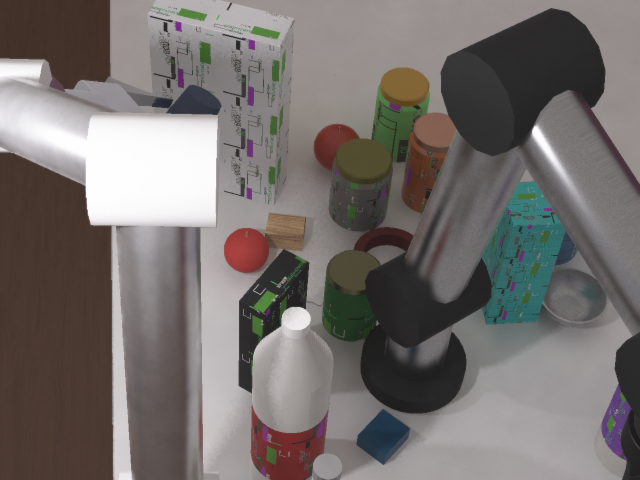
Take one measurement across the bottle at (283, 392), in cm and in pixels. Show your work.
Physical size ≈ 8.4 cm
Endpoints: (252, 392), (329, 394)
Size in pixels = √((329 − 252)² + (394 − 392)²) = 77 px
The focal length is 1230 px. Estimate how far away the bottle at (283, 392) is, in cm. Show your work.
Depth = focal length × physical size / size in pixels = 1230 × 8.4 / 77 = 134.2 cm
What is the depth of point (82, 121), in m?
1.104
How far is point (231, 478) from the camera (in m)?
1.499
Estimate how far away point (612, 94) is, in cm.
197.8
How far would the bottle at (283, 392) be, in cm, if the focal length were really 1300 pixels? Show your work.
Depth = focal length × physical size / size in pixels = 1300 × 8.4 / 77 = 141.8 cm
